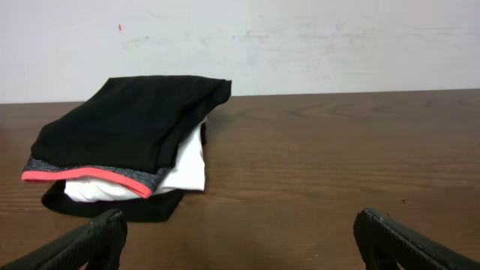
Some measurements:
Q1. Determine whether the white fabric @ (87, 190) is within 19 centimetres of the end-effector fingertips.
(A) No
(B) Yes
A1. A

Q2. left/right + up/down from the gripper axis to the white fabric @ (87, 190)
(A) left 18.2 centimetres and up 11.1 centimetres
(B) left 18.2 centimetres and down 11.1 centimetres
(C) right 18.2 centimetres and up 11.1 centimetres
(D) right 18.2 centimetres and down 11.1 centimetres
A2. B

